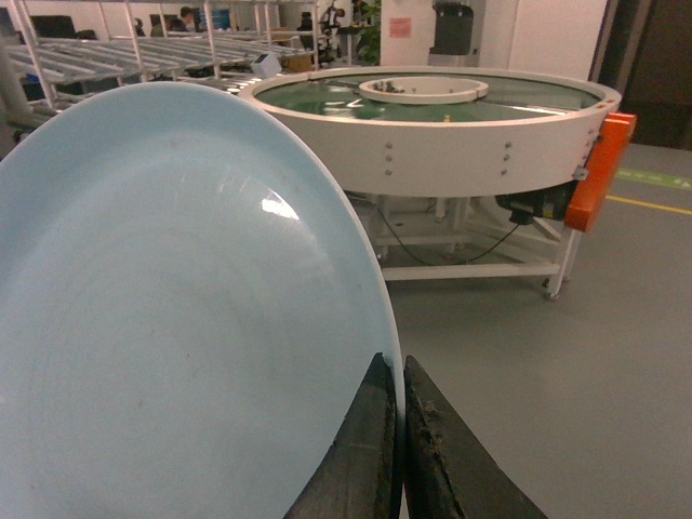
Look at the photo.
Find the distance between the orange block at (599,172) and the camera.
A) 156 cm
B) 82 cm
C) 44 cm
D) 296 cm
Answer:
A)
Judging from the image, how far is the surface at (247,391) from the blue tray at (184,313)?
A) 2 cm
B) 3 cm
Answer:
B)
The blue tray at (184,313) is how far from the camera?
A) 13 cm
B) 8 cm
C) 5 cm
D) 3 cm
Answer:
A)
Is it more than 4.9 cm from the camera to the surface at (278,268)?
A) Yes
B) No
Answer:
A)
